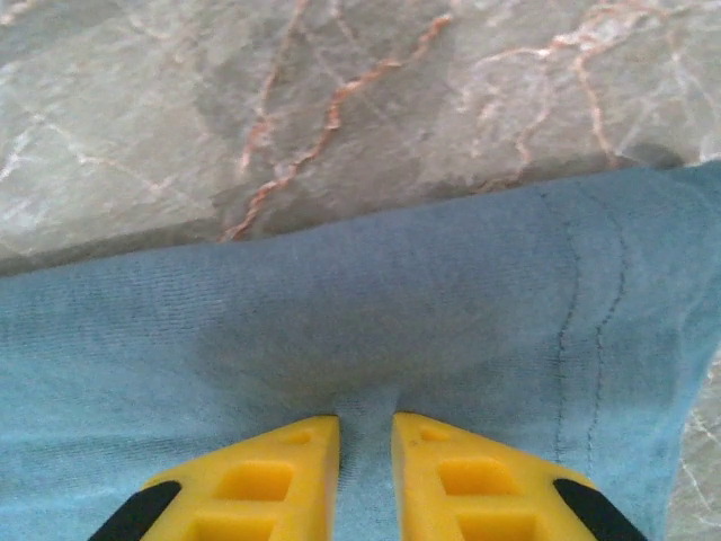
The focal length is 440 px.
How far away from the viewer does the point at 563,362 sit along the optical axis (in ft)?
0.264

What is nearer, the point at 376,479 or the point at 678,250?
the point at 678,250

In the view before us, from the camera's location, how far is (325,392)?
0.083 m

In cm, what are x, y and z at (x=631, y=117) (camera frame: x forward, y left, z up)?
(6.9, -4.2, 2.4)

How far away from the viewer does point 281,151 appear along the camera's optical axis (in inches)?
2.75

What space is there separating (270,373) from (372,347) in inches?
0.74

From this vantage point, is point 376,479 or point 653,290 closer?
point 653,290

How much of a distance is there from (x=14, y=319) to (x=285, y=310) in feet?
0.145

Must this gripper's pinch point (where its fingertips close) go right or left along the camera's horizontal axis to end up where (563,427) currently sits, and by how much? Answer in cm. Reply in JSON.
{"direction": "right", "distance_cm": 3.9}

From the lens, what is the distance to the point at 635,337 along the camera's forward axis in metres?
0.079

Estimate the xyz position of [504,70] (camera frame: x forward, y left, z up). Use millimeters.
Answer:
(66, -21, 30)

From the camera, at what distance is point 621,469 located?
3.69 inches

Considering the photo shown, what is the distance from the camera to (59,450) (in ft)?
0.283

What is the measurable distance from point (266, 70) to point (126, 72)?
21mm

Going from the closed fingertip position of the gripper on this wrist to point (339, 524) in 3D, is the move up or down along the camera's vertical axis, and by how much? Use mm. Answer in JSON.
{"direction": "down", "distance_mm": 24}

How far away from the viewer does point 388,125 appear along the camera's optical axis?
69 millimetres

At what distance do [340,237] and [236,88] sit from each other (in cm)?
2.8

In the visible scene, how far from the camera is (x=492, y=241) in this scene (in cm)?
7.0

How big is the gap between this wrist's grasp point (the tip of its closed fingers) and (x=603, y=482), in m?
0.053

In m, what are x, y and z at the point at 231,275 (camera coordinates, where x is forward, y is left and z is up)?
(0.072, 0.022, -0.001)

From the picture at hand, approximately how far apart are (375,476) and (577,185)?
70mm

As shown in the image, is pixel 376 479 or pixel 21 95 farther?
pixel 376 479

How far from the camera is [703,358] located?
8.4cm

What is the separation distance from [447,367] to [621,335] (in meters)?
0.032

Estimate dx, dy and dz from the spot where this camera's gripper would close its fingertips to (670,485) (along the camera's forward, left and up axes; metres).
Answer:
(0.009, -0.071, -0.016)
